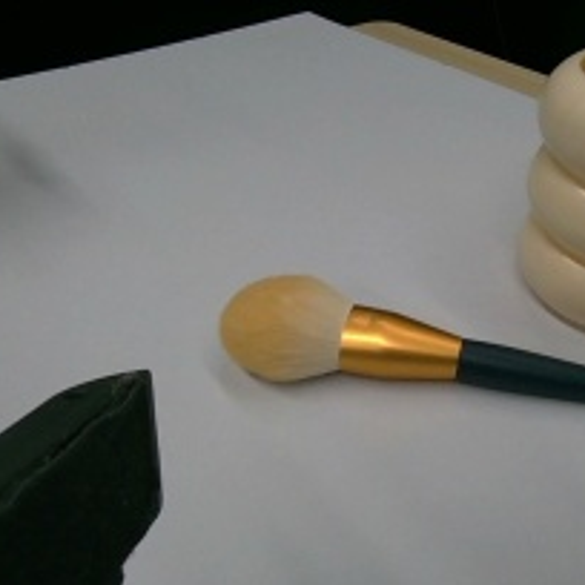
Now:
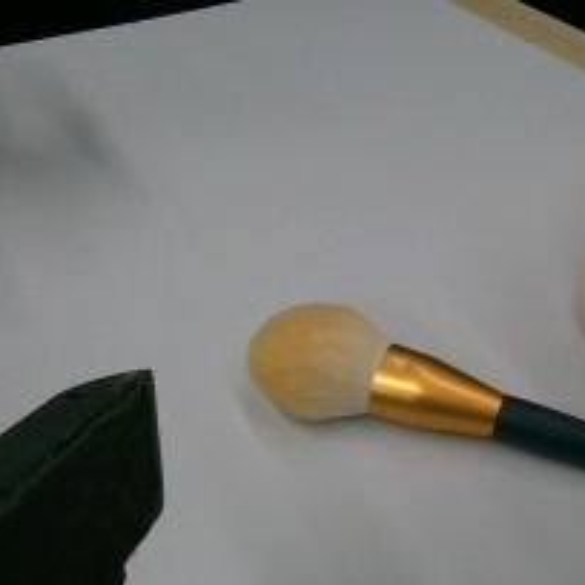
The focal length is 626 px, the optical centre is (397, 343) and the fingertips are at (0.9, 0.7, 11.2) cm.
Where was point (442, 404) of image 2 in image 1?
[407, 352]
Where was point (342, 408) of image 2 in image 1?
[314, 365]
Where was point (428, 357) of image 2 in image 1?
[389, 312]
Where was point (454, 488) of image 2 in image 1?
[427, 426]
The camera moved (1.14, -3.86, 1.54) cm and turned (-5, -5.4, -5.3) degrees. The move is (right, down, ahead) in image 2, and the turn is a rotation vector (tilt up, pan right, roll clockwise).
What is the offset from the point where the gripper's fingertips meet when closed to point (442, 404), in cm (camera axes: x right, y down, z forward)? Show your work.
Match in image 1: (407, 352)
Lens distortion: small
Without the rotation = (407, 352) rotated by (5, 5.4, 5.3) degrees = (468, 301)
Parallax in y = 301 - 404 = -103 px
Pixels from centre = 301 - 343 = -42 px
Depth = (focal length * move down - pixels from centre * move ahead) / parallax = (626 * (-3.86) - (-42) * 1.54) / (-103) = (-2416.36 - (-64.68)) / (-103) = -2351.68 / (-103) = 22.8 cm
Right of the camera = (x - centre x) * depth / focal length = (442 - 397) * 22.8 / 626 = 1.6 cm
Down from the camera = (y - centre y) * depth / focal length = (404 - 343) * 22.8 / 626 = 2.2 cm
Offset = (right, down, depth) - fingertips = (1.6, 2.2, 22.8) - (0.9, 0.7, 11.2) = (0.7, 1.5, 11.6) cm
Would the fingertips close on that exact spot? no
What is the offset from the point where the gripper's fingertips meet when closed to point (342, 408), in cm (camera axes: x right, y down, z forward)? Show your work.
Match in image 1: (314, 365)
Lens distortion: small
Without the rotation = (314, 365) rotated by (5, 5.4, 5.3) degrees = (374, 305)
Parallax in y = 305 - 408 = -103 px
Pixels from centre = 305 - 343 = -38 px
Depth = (focal length * move down - pixels from centre * move ahead) / parallax = (626 * (-3.86) - (-38) * 1.54) / (-103) = (-2416.36 - (-58.52)) / (-103) = -2357.84 / (-103) = 22.9 cm
Right of the camera = (x - centre x) * depth / focal length = (342 - 397) * 22.9 / 626 = -2.0 cm
Down from the camera = (y - centre y) * depth / focal length = (408 - 343) * 22.9 / 626 = 2.4 cm
Offset = (right, down, depth) - fingertips = (-2.0, 2.4, 22.9) - (0.9, 0.7, 11.2) = (-2.9, 1.7, 11.7) cm
Would the fingertips close on that exact spot? no
